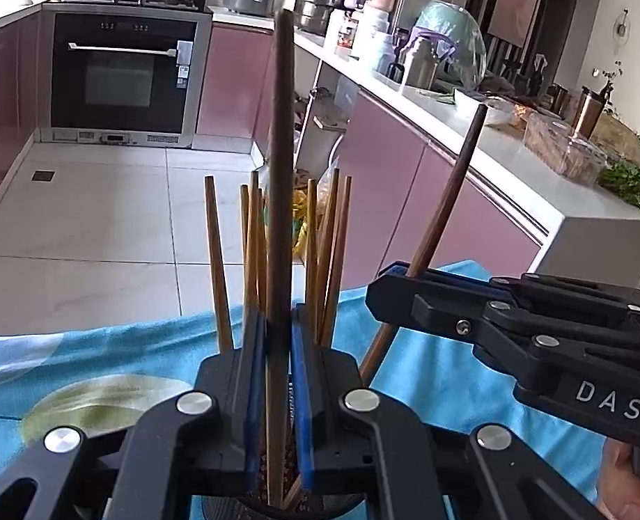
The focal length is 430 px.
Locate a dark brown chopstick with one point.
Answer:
(279,178)

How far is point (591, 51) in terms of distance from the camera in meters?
3.728

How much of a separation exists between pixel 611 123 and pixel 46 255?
273.6 cm

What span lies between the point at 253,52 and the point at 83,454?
2338 mm

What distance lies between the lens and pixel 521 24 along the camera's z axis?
3153mm

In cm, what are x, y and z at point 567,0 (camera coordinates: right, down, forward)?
(271.3, -257.2, 332.1)

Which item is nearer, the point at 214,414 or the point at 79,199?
the point at 214,414

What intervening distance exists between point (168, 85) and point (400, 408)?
91.34 inches

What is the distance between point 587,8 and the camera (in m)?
3.422

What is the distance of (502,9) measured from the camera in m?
3.019

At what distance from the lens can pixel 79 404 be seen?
27.2cm

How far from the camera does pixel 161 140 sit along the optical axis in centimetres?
222.8

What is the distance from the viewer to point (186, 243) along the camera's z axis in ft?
5.415

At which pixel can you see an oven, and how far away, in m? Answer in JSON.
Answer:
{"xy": [124, 74], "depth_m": 1.913}

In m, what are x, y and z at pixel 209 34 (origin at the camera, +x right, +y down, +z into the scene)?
(-0.553, -1.157, 1.935)

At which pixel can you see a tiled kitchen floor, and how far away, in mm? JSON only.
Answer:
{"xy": [103, 213], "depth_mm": 1642}

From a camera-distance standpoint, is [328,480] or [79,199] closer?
[328,480]

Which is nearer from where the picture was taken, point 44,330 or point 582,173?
point 582,173

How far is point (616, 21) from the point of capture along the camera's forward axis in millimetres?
3313

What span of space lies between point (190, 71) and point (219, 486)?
2.306 meters
